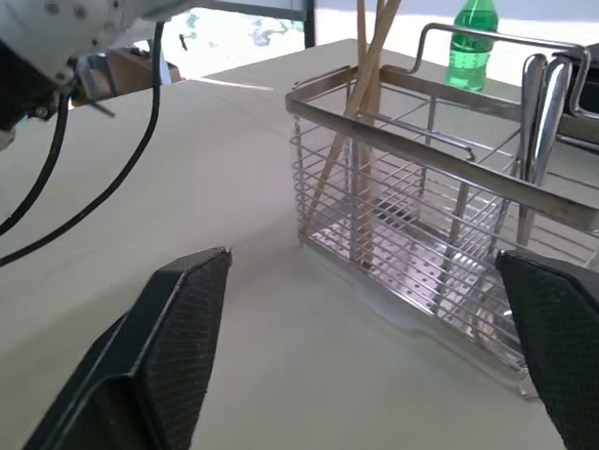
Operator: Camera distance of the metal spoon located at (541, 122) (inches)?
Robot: 9.2 inches
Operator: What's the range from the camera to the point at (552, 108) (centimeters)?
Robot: 22.9 centimeters
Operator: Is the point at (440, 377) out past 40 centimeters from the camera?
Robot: no
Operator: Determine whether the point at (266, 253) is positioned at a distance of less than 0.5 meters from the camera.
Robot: yes
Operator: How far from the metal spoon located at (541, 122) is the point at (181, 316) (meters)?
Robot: 0.243 meters
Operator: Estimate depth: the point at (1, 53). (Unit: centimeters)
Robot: 22.0 centimeters
